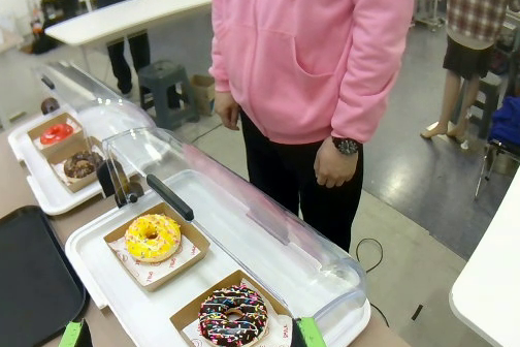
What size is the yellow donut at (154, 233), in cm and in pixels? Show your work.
Real span ≈ 9.1 cm
Opposite edges: (125, 238), (180, 238)
Span in the image = 180 − 125 = 55 px
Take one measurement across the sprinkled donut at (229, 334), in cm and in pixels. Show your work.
Real span ≈ 9.4 cm
Opposite edges: (199, 328), (266, 309)
Span in the image = √((266 − 199)² + (328 − 309)²) = 70 px
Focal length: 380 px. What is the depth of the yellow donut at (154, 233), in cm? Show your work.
Distance = focal length × real span / span in the image = 380 × 9.1 / 55 = 62.9 cm
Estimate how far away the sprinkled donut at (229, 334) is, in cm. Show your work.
Distance = focal length × real span / span in the image = 380 × 9.4 / 70 = 51.0 cm
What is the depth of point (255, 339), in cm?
47.2
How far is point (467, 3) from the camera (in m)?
1.136
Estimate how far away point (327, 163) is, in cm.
64.3
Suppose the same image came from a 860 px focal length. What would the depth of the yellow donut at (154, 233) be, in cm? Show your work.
Distance = focal length × real span / span in the image = 860 × 9.1 / 55 = 142.3 cm
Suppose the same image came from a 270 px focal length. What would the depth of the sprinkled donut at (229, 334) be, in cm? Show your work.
Distance = focal length × real span / span in the image = 270 × 9.4 / 70 = 36.3 cm
